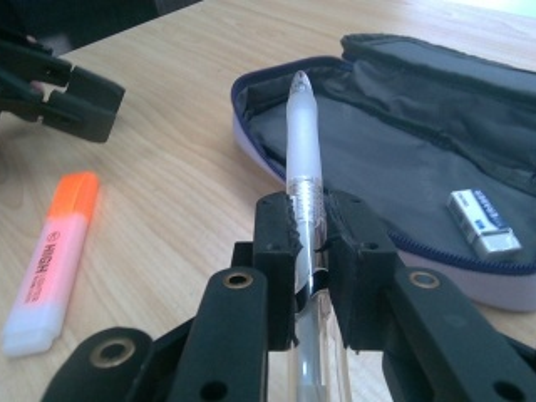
Work out how long the small white eraser @ (484, 221) is.
Answer:
Roughly 4.3 cm
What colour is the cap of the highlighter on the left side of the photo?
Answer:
Bright orange
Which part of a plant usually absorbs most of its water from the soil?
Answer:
The roots absorb most of a plant's water from the soil.
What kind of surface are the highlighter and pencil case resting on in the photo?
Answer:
They are resting on a light wood-grain tabletop.
how wide is the small white eraser @ (484, 221), more than 4 cm?
Answer:
Nope
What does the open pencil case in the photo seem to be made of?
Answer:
It seems to be made of fabric.
Give the depth of the small white eraser @ (484, 221) relative to the camera.
Answer:
Roughly 18.9 cm
